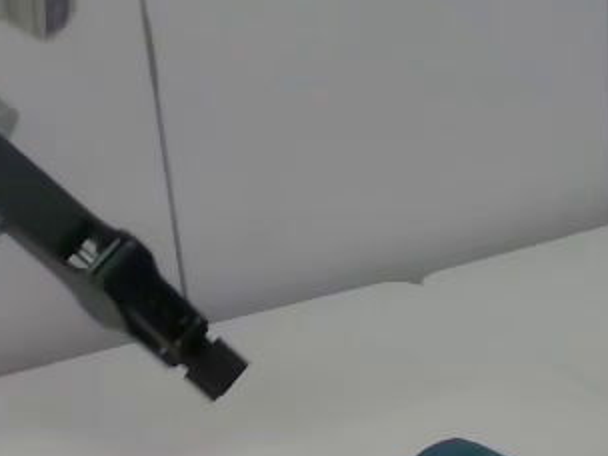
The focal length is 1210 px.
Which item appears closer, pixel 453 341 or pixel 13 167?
pixel 13 167

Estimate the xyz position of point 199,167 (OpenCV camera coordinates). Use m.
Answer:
(-0.074, -0.043, 0.855)

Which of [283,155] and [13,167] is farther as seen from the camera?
[283,155]

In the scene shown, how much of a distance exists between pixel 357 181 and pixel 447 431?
0.261m

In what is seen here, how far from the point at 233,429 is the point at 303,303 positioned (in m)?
0.193

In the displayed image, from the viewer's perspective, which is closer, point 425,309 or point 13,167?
point 13,167

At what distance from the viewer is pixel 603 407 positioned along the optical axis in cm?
70.3

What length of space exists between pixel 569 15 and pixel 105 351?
43.3 centimetres

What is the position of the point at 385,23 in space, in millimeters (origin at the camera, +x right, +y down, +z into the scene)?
(59, -149, 876)

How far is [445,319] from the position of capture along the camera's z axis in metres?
0.846

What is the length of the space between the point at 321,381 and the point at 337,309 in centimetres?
12.1

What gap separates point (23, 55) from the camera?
2.592ft

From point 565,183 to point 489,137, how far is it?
0.084 metres

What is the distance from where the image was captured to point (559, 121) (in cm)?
95.4

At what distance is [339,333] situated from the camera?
842 millimetres

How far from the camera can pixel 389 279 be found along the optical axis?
0.937 m

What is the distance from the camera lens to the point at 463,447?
660 mm

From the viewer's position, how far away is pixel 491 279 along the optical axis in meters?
0.911

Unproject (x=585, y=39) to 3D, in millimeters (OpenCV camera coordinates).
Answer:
(219, -147, 941)

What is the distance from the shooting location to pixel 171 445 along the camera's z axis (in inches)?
28.13

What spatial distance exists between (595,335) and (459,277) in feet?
0.481
